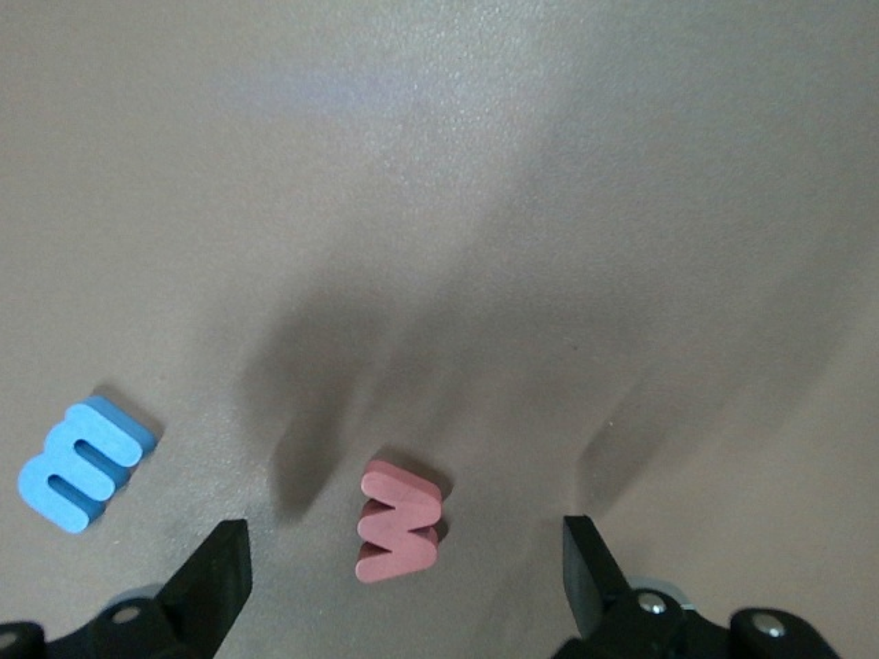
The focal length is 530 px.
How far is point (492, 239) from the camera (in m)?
0.15
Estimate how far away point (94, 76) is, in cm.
14.0
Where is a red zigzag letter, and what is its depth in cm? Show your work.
Pixel: (398, 521)
Edges: (394, 575), (404, 471)
Span in the image = √((404 − 394)² + (575 − 471)²) = 104 px
Real span ≈ 3.2 cm
Distance from the camera = focal length × real span / span in the image = 530 × 3.2 / 104 = 16.3 cm
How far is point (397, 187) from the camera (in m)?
0.14
